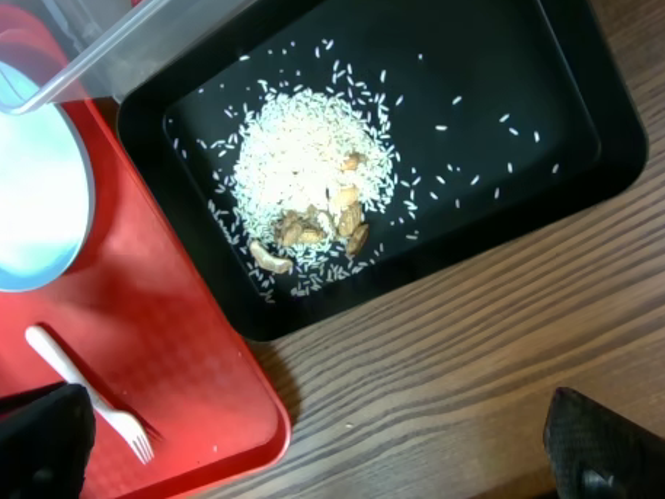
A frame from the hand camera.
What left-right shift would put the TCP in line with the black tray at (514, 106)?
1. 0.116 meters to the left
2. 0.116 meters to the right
2
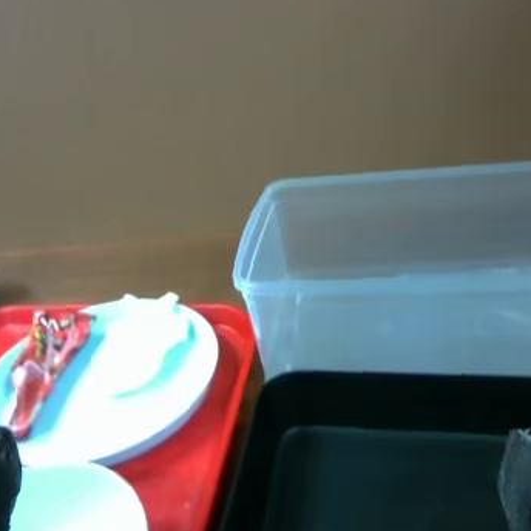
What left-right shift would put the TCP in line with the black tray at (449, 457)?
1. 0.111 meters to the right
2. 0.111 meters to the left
1
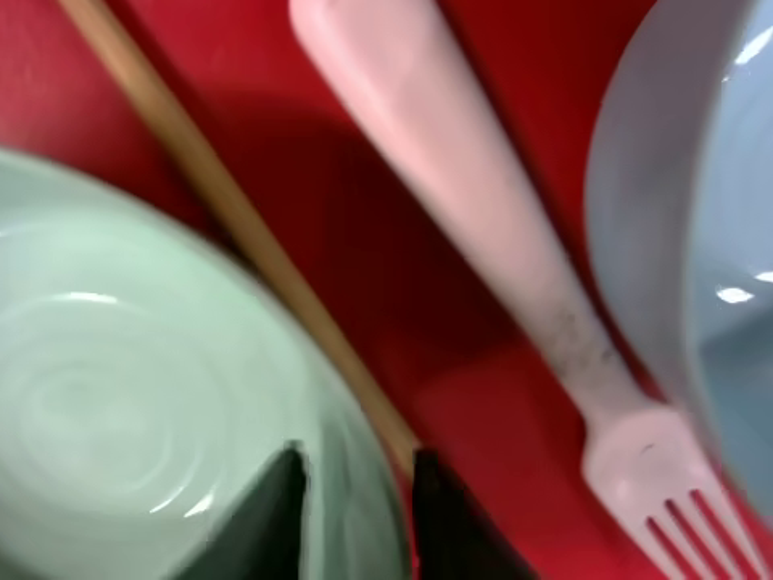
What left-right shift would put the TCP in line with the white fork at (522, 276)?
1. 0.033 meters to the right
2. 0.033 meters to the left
1
